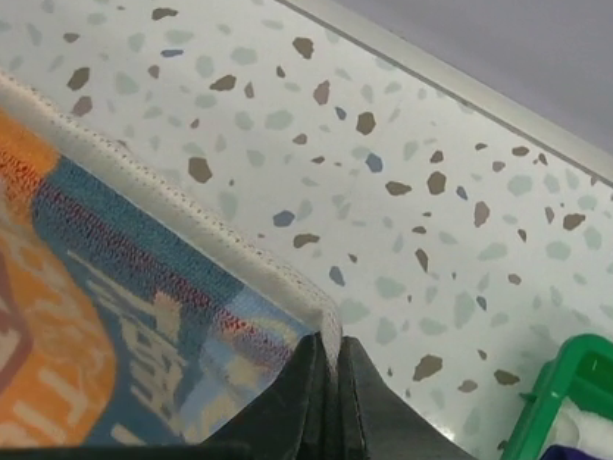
Operator: Camera-to-spot at pixel (185, 228) range in inches? Round it. Number only.
Robot: 6
Operator: Find which of the spot at pixel (228, 363) and the spot at pixel (468, 371) lies farther from the camera.
Robot: spot at pixel (468, 371)
Operator: The spot at pixel (506, 196) — depth in inches? Round it. Number only.
Robot: 17
Operator: Can you tell how far the spot at pixel (390, 156) is from the camera in inches? Round it. Number only.
Robot: 17
Operator: Range to the spot at pixel (203, 62) in inches? Round it. Number only.
Robot: 18
